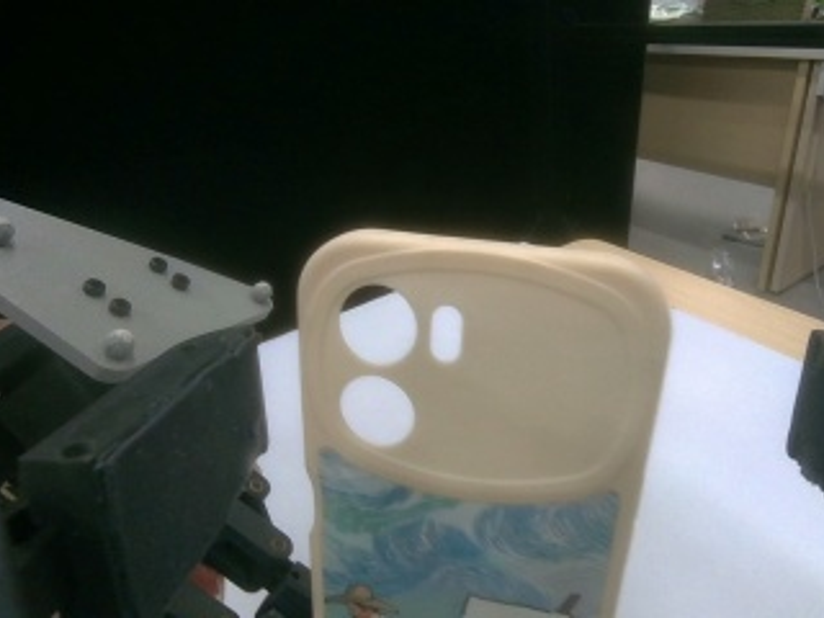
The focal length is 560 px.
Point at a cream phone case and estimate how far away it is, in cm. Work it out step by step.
Location: (475, 503)
Edges: (305, 424), (652, 424)
Span in the image = 652 - 305 = 347 px
Real span ≈ 7.7 cm
Depth = focal length · real span / span in the image = 560 · 7.7 / 347 = 12.4 cm
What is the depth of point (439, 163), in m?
1.308
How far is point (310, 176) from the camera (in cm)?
102.1
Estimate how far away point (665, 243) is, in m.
2.128
